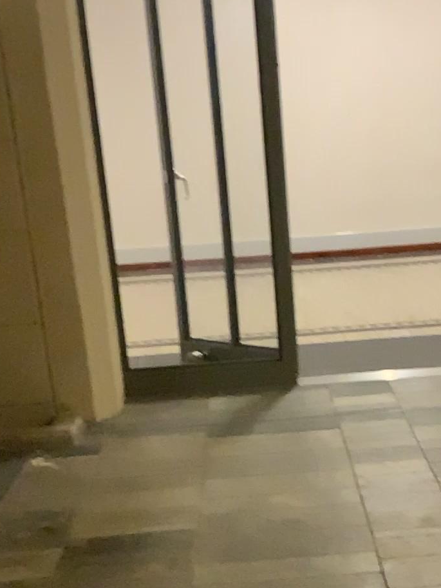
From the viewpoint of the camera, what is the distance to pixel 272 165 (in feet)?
16.3

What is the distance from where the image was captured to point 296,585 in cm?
305

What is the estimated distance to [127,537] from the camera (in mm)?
3501

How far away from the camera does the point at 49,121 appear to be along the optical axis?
4.63 metres

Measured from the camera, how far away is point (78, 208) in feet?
15.9

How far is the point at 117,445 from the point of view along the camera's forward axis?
445 centimetres

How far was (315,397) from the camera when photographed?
4808 millimetres

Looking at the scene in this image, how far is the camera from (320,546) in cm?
329

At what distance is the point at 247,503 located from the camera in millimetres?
3699
